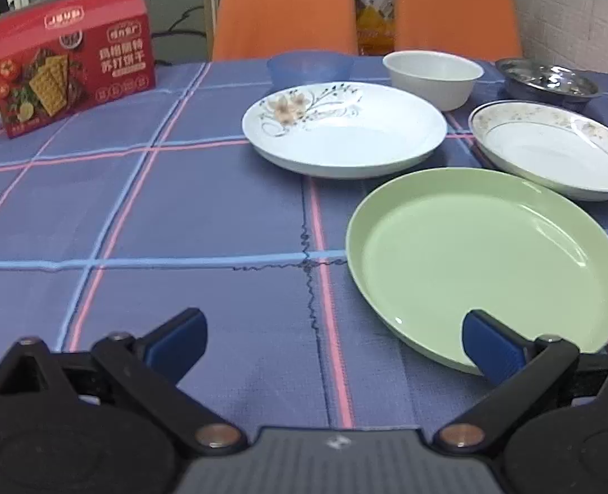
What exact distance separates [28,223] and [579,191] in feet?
1.452

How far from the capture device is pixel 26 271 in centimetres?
25.4

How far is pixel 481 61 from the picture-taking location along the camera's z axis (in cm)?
58.0

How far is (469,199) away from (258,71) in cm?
37.8

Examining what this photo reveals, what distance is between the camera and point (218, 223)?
0.951ft

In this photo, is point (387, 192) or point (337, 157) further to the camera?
point (337, 157)

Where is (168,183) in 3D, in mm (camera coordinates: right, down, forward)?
(-114, -51, 333)

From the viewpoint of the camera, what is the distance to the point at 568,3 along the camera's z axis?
83.3cm

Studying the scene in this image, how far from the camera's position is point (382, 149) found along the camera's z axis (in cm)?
35.9

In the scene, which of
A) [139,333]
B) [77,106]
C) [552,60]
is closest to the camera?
[139,333]

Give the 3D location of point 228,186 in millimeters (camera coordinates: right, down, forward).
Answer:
(-61, -47, 326)

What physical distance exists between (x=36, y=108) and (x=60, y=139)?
80mm

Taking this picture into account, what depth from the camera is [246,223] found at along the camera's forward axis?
0.947 feet

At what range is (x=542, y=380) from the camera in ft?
0.240

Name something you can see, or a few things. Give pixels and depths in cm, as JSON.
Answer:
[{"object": "floral plate", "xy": [343, 129], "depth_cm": 39.3}, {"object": "blue bowl", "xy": [309, 68], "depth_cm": 44.4}]

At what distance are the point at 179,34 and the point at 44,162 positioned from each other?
1276 mm

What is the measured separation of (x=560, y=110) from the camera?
0.368 meters

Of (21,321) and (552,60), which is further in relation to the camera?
(552,60)
